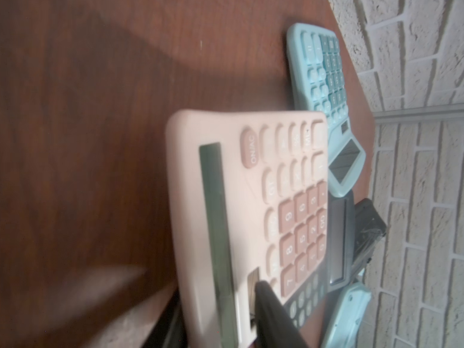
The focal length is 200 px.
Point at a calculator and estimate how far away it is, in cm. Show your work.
Location: (313, 49)
Edge pixels: (304, 23), (345, 194)
Apparent size = sqrt((345 - 304)**2 + (194 - 23)**2) = 176 px
True size ~ 15.2 cm
Distance from the camera = focal length * true size / apparent size = 200 * 15.2 / 176 = 17.3 cm
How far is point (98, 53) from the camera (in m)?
0.08
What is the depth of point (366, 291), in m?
0.39
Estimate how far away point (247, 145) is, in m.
0.09
